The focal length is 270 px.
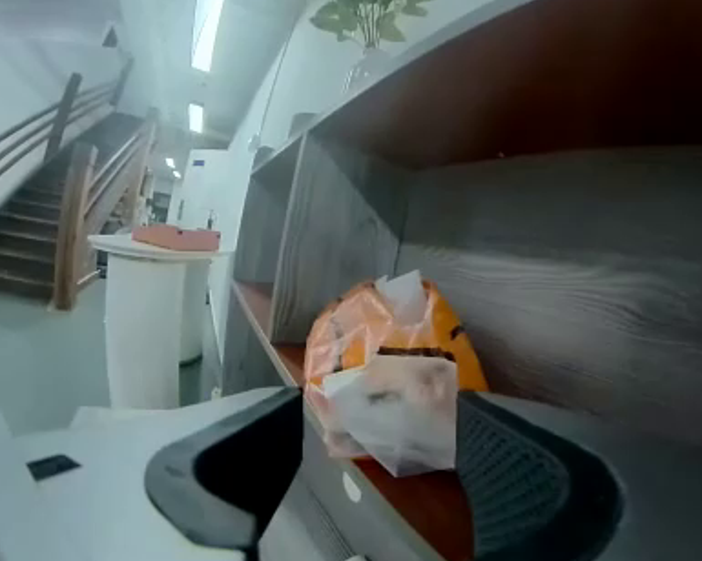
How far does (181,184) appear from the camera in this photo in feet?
14.07

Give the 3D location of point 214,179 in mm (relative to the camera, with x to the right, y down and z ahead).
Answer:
(-2227, -1580, 4036)

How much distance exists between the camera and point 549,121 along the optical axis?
129mm

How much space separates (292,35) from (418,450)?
2.02 metres

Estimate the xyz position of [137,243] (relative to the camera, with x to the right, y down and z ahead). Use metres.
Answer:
(-0.812, -0.124, 0.908)

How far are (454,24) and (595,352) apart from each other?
204 millimetres

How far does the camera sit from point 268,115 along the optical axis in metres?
1.31

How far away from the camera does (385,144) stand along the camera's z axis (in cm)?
23.5

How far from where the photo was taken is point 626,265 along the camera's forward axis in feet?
0.40

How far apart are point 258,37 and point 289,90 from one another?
1.82m

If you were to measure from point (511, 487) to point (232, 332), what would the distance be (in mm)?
574

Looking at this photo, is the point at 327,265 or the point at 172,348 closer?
the point at 327,265

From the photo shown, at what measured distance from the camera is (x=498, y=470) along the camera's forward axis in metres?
0.07

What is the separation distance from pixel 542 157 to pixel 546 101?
0.231ft

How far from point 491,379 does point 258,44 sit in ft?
10.34

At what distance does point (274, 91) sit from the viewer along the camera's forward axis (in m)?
1.34

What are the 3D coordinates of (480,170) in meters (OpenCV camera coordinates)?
(0.117, -0.099, 0.220)

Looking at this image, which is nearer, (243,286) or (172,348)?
(243,286)

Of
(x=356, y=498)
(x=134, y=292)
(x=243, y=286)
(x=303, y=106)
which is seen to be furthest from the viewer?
(x=134, y=292)

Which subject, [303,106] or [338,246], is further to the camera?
[303,106]

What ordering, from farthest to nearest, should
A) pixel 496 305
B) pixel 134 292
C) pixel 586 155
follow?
pixel 134 292, pixel 496 305, pixel 586 155

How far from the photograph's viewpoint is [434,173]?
26.8 cm

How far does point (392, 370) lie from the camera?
11.6cm
